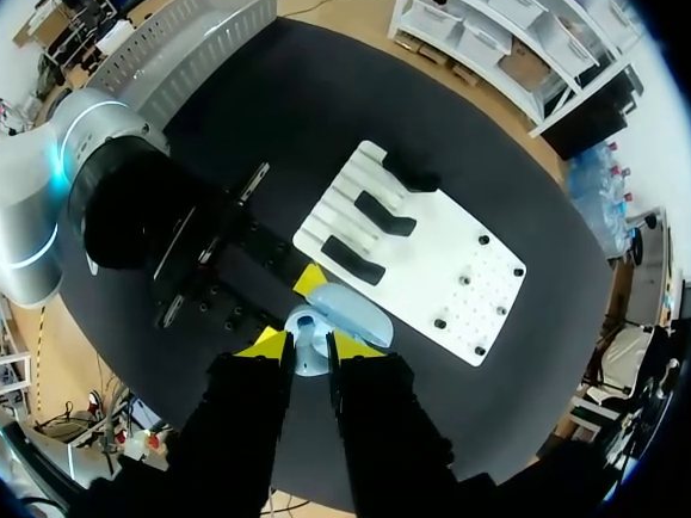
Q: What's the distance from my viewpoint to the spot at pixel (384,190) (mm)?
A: I'd say 286 mm.
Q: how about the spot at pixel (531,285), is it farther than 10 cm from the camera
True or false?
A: True
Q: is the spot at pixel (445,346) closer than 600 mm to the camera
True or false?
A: True
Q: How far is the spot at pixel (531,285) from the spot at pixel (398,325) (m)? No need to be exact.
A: Close to 0.23 m.
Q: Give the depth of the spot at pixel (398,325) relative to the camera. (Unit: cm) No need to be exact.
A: About 29 cm from the camera.
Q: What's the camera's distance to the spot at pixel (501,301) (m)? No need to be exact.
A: Depth: 0.30 m.
